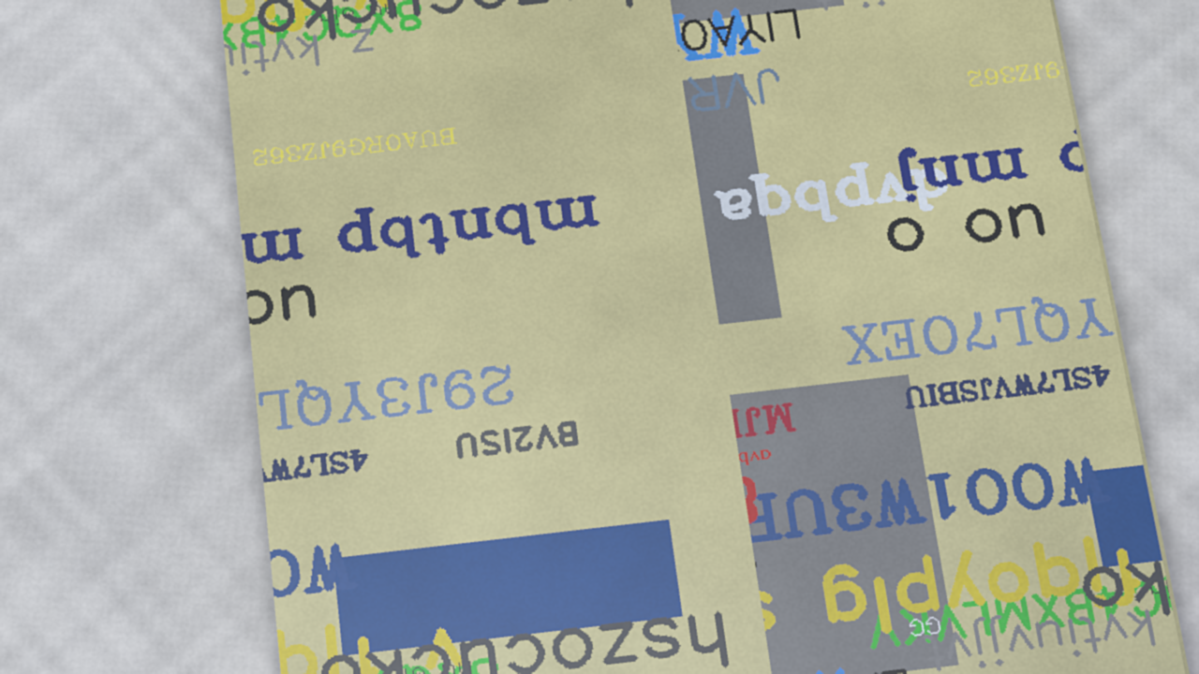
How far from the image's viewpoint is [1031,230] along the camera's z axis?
30.02 inches

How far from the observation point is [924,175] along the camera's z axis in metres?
0.768

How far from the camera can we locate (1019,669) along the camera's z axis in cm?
72.2

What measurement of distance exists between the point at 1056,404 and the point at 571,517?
0.097 metres

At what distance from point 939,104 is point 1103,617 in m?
0.115

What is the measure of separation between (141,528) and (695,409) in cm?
11.2

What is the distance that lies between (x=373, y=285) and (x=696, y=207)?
6.7 centimetres

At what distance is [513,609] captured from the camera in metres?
0.728

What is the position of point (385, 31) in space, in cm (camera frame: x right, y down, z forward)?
(-4.4, -6.3, 78.4)

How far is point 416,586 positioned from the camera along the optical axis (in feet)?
2.396

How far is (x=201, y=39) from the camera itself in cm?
80.5

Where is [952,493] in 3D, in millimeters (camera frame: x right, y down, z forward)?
(68, 30, 738)

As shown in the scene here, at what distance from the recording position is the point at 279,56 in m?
0.782

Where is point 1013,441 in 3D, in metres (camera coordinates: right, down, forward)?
(0.080, 0.020, 0.742)

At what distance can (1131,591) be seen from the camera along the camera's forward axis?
2.390ft

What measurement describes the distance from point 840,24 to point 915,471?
101 mm

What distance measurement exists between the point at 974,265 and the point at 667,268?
0.061m

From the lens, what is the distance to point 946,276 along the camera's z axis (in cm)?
75.8
